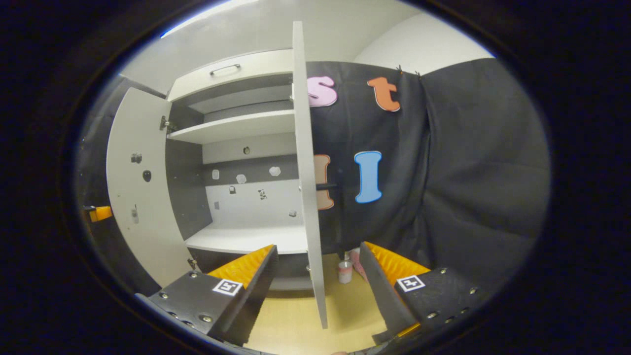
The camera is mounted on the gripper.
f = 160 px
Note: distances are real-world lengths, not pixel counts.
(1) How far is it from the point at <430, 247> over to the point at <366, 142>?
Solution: It's about 72.2 centimetres.
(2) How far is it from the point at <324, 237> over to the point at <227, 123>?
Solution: It's about 65.0 centimetres.
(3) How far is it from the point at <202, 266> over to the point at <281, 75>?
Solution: It's about 77.5 centimetres.
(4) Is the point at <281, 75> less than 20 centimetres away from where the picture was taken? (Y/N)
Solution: N.
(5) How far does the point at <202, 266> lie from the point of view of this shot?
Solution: That's 39.9 centimetres.
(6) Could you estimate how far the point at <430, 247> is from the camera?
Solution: Close to 62.7 centimetres.
